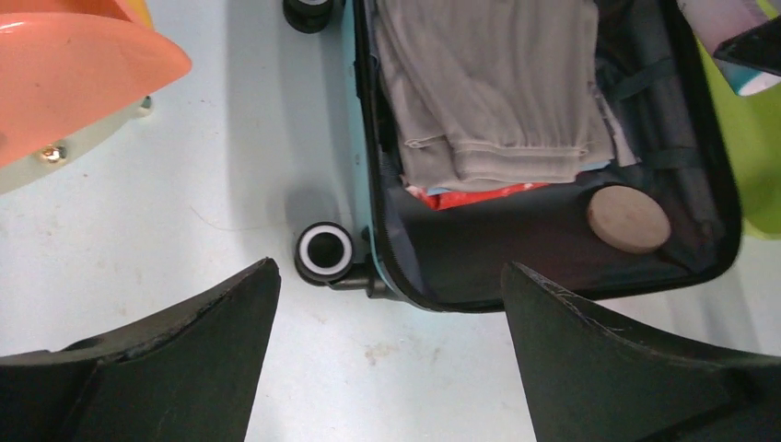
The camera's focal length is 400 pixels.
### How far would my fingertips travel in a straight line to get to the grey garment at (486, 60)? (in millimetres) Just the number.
320

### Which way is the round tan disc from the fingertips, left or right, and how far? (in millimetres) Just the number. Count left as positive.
-273

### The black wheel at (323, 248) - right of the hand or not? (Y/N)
N

